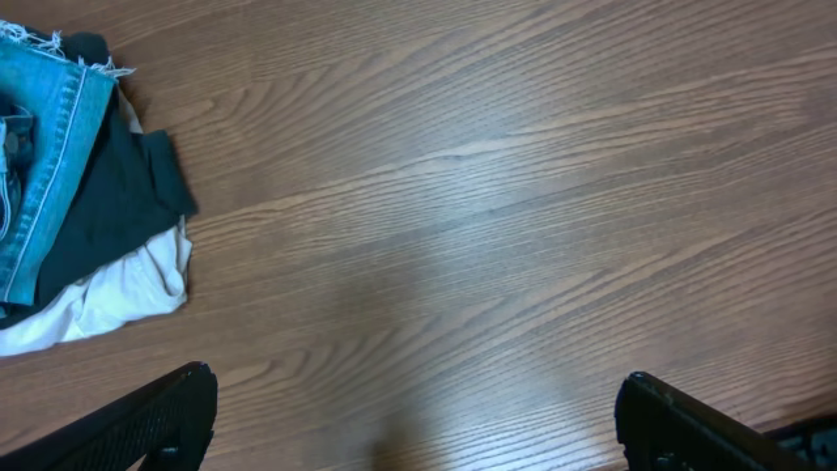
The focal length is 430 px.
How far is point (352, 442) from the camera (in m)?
0.44
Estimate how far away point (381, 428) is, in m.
0.44
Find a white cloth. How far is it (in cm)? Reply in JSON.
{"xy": [135, 288], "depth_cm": 40.9}
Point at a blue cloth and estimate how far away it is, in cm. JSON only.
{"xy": [50, 85], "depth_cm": 35.9}
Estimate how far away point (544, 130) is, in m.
0.44
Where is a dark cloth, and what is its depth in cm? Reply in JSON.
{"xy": [132, 202], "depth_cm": 39.6}
